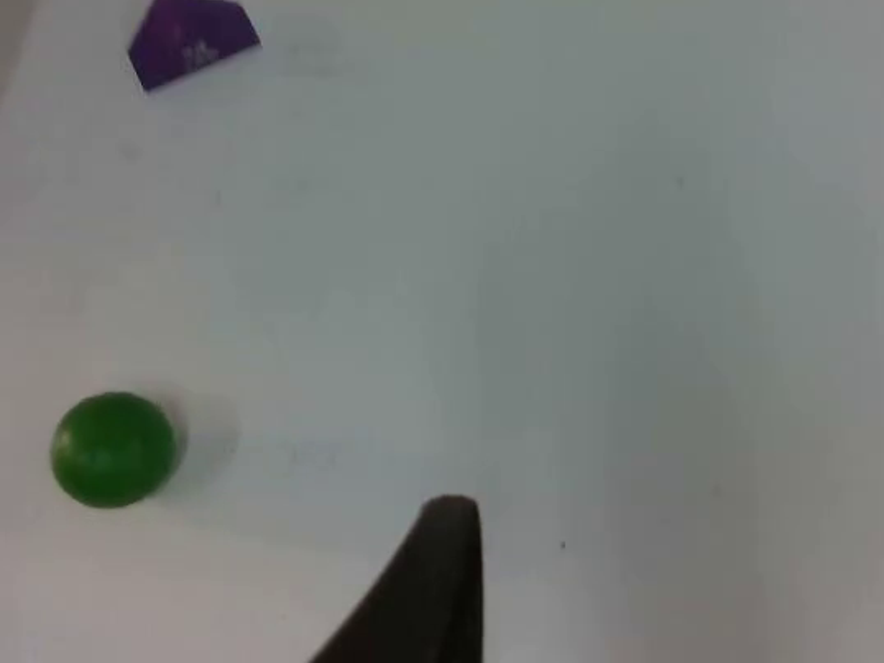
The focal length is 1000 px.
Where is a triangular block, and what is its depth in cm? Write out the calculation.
Location: (194, 38)
Endpoints: (128, 52), (238, 5)
Size in pixels = √((238 − 128)² + (52 − 5)²) = 120 px
Real size ≈ 5.7 cm
Depth = focal length × real size ÷ size in pixels = 1000 × 5.7 ÷ 120 = 47.5 cm
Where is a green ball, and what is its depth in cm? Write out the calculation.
Location: (114, 447)
Endpoints: (115, 393), (115, 507)
Size in pixels = 507 − 393 = 114 px
Real size ≈ 4.4 cm
Depth = focal length × real size ÷ size in pixels = 1000 × 4.4 ÷ 114 = 38.6 cm
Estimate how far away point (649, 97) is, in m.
0.471
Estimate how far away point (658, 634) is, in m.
0.375
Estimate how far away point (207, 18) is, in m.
0.478
